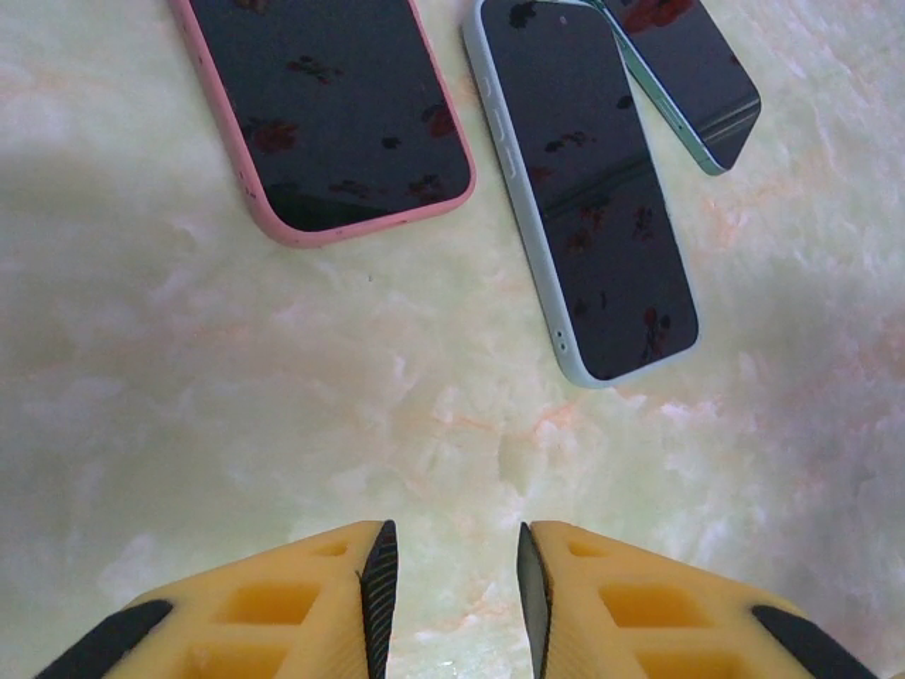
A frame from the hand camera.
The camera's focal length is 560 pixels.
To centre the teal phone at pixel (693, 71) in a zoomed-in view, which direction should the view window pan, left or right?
right

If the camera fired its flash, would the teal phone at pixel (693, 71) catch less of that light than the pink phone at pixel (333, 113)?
yes

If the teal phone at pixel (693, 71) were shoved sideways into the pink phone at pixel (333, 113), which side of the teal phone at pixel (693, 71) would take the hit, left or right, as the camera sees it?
left

